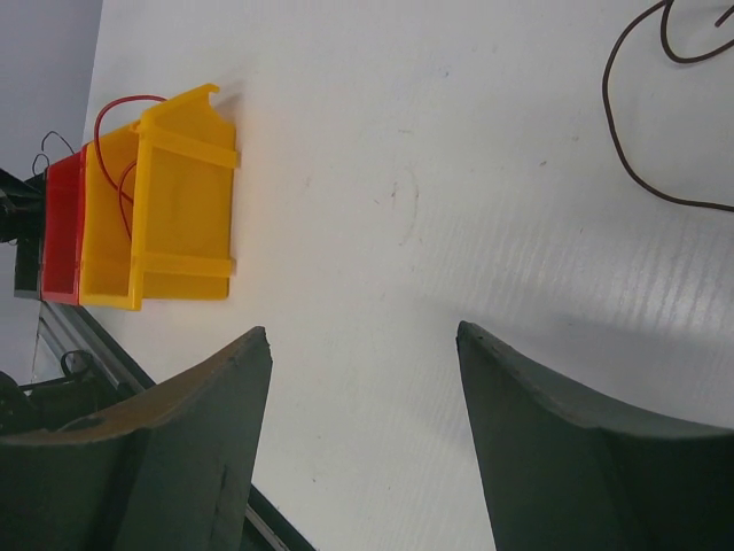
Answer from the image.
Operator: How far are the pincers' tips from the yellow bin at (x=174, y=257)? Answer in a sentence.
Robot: Measured at the fingertips, my distance to the yellow bin at (x=174, y=257) is 8.8 in.
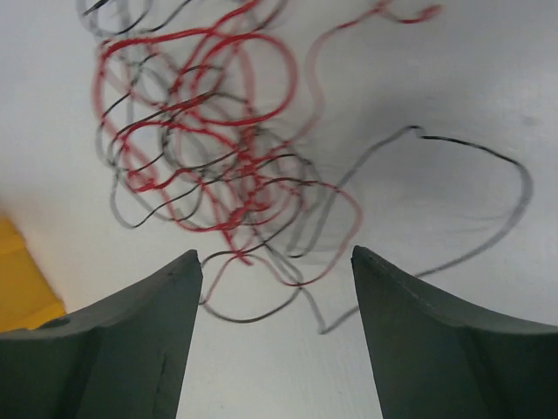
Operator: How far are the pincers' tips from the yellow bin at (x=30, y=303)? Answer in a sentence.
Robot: Measured at the fingertips, my distance to the yellow bin at (x=30, y=303) is 14.3 in.
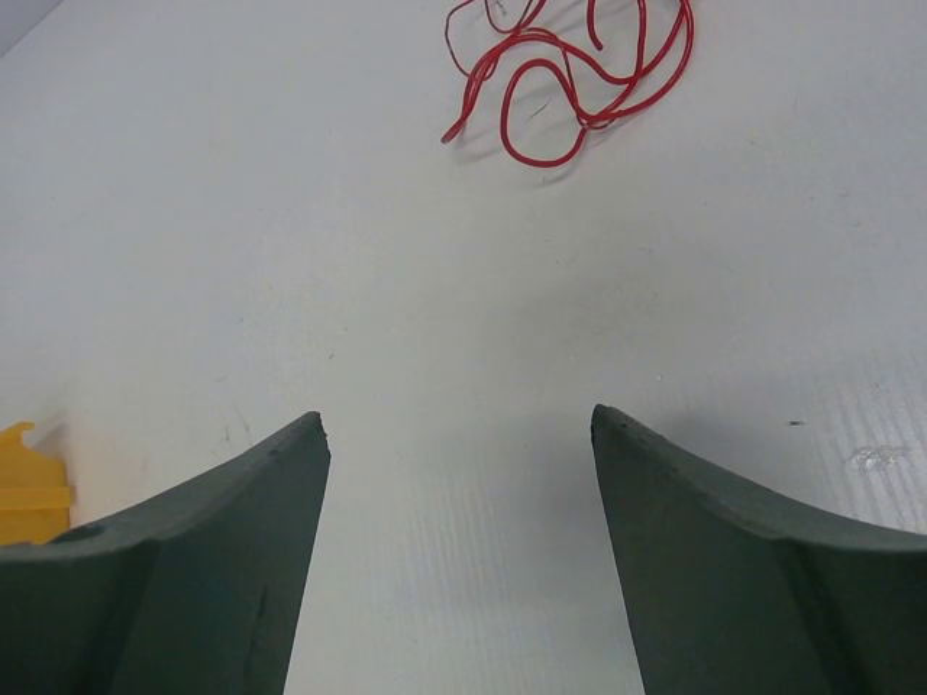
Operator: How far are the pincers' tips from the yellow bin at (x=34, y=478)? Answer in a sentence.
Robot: Measured at the fingertips, my distance to the yellow bin at (x=34, y=478) is 14.5 in.
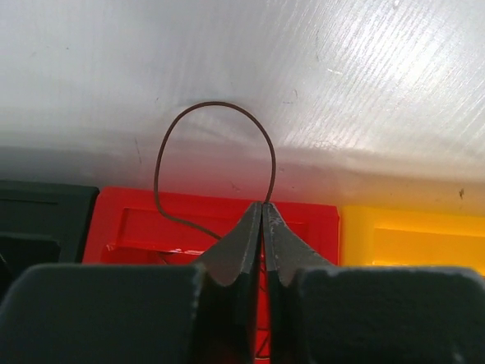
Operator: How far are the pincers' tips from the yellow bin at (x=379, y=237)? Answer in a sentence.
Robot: Measured at the fingertips, my distance to the yellow bin at (x=379, y=237) is 2.4 in.
